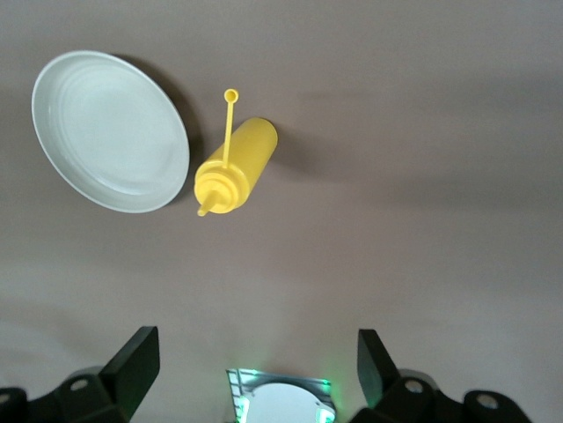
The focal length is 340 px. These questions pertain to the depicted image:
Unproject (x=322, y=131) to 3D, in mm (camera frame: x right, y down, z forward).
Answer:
(44, -92, 387)

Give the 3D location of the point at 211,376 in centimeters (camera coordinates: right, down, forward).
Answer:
(-14.3, 32.6, 67.4)

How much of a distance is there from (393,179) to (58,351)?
0.765m

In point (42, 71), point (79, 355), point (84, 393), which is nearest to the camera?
point (84, 393)

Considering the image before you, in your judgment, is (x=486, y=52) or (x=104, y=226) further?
(x=104, y=226)

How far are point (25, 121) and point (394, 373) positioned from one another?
1.756ft

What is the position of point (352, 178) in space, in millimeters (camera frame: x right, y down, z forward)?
(83, -41, 410)

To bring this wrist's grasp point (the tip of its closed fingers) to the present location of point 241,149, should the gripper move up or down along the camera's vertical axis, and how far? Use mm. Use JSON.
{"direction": "up", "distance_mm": 117}

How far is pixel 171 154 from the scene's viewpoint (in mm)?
425

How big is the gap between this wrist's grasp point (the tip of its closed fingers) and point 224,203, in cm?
14.2

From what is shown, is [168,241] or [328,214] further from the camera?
[168,241]

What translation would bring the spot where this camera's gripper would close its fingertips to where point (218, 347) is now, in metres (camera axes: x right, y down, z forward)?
(-0.108, 0.187, 0.458)

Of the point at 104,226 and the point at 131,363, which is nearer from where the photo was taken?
the point at 131,363

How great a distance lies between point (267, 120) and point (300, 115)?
1.51 inches

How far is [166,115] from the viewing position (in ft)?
1.314

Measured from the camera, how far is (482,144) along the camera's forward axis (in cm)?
36.7

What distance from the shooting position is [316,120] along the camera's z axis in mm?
382

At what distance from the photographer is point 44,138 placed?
1.389 ft

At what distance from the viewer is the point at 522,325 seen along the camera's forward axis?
0.483 metres

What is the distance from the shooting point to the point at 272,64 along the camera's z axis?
0.361 m

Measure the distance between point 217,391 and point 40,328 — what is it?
38.4cm

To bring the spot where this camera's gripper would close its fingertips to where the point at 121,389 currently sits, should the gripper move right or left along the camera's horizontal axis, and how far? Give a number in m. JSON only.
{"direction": "left", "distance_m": 0.045}

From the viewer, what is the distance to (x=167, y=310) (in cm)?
59.2

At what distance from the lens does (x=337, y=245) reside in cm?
46.4

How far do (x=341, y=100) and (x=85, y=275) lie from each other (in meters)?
0.511

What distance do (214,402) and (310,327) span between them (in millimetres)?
333

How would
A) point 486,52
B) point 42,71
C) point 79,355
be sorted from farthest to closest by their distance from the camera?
point 79,355, point 42,71, point 486,52
